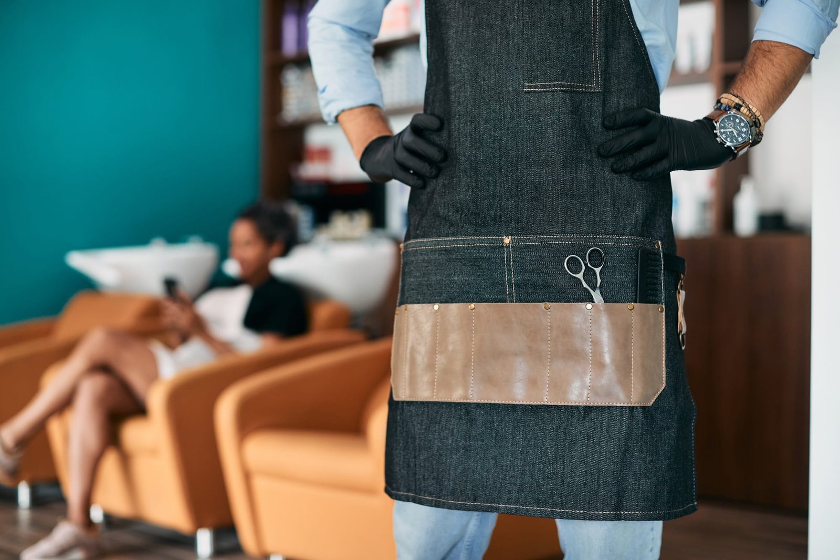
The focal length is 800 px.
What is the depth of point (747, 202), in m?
2.89
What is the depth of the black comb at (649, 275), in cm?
93.5
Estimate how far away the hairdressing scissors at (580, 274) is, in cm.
92.8
